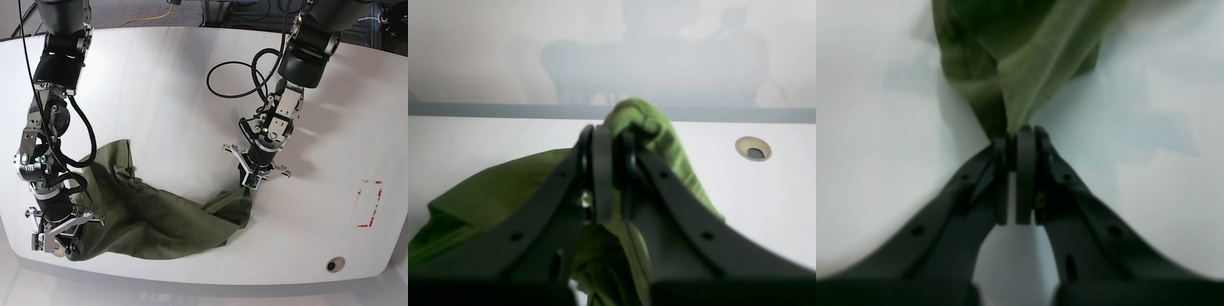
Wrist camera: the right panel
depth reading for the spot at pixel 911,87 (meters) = 0.163
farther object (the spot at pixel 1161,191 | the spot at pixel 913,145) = spot at pixel 913,145
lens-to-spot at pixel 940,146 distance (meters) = 0.139
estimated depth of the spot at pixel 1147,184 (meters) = 0.111
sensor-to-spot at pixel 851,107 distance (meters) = 0.167
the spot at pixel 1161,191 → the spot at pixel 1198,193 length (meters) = 0.017
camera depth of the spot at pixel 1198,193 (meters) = 0.107
